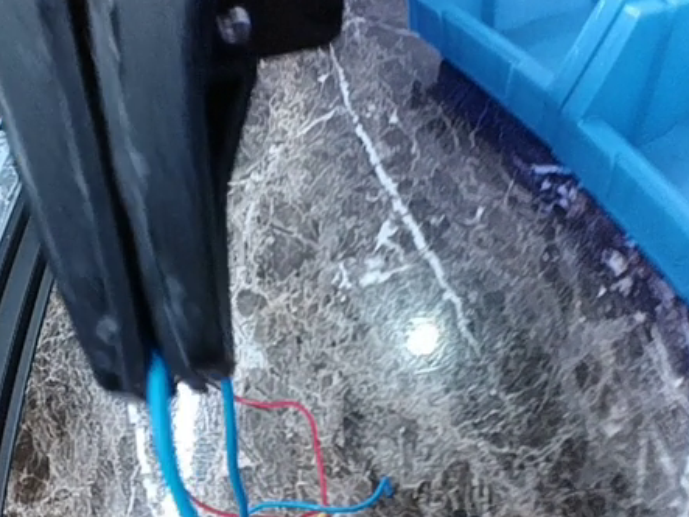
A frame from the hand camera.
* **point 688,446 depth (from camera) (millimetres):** 210
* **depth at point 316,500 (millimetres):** 214
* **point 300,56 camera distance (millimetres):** 402
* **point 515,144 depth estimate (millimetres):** 326
